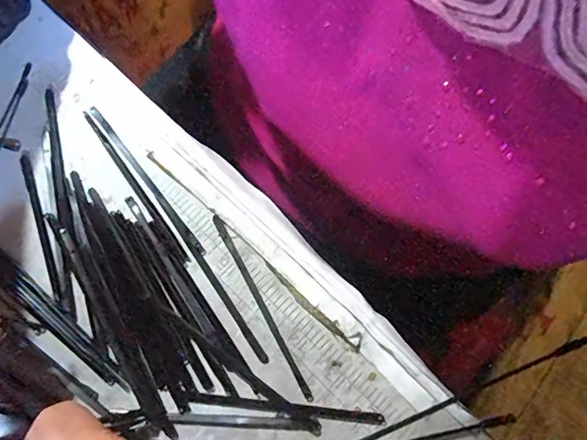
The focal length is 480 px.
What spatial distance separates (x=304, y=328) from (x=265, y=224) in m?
0.055

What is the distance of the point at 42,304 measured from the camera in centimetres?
23.2

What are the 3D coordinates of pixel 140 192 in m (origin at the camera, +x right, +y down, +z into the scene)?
(-0.080, -0.014, 0.247)

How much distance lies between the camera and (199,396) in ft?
0.744

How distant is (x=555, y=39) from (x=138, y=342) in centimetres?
21.1

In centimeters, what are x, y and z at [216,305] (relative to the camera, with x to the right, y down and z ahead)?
(-3.8, 4.3, 23.8)

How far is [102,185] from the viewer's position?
0.810ft

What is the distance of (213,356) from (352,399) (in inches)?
2.74

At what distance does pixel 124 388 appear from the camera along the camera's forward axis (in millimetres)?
225

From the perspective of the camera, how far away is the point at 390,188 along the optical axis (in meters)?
0.264

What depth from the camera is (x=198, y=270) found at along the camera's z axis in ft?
0.792

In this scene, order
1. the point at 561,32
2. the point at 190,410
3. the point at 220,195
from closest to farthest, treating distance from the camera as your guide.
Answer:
the point at 561,32, the point at 190,410, the point at 220,195

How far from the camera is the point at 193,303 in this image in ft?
0.776

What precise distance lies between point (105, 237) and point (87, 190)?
1.08 inches

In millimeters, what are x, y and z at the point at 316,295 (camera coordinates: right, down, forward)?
(11, 37, 236)

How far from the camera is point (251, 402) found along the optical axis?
0.228 meters

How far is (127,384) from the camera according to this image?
226 mm

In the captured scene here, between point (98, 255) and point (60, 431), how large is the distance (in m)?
0.094

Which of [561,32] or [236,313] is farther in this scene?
[236,313]

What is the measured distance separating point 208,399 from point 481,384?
0.133 metres

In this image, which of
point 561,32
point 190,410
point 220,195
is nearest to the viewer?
point 561,32

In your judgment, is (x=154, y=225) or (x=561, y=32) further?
(x=154, y=225)

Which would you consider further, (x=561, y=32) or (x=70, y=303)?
(x=70, y=303)
